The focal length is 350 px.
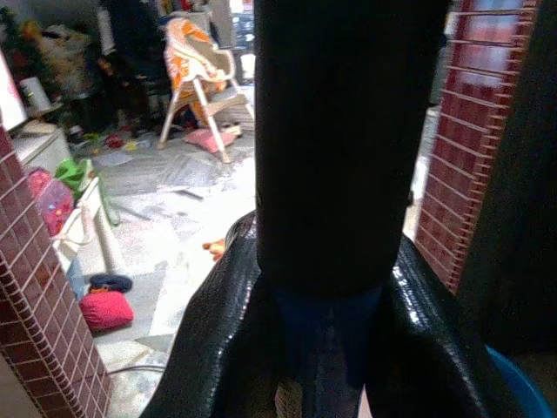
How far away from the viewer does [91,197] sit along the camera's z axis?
110.8 centimetres

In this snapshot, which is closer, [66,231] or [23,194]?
[23,194]

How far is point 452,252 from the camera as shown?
0.818 metres

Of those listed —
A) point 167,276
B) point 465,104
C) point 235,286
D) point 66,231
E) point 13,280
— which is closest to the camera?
point 235,286

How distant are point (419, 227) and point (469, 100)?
35.8 centimetres

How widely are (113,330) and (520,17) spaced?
49.90 inches

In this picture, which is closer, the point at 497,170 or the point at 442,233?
the point at 497,170

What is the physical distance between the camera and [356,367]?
0.231 feet

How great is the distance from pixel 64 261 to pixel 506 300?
1.101m

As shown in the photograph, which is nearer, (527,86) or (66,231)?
(527,86)

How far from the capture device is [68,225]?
918 mm

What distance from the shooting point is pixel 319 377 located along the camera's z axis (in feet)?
0.225

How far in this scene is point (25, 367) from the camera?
0.661 metres

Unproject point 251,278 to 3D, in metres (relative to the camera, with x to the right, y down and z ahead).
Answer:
(-0.005, 0.013, 0.063)

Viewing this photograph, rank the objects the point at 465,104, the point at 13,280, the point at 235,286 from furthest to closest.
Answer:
the point at 465,104 > the point at 13,280 > the point at 235,286

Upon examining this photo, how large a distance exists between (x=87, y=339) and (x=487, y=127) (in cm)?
99.1

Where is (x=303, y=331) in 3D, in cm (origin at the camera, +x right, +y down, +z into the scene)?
(0.4, 2.3, 6.4)

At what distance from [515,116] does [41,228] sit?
36.16 inches

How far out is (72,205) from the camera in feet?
3.236

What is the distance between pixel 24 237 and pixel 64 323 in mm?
217

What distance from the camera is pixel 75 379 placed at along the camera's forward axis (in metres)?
0.748

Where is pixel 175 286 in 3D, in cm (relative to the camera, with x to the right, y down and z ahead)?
(-37.1, 30.1, 127.1)

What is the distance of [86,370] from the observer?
811 millimetres
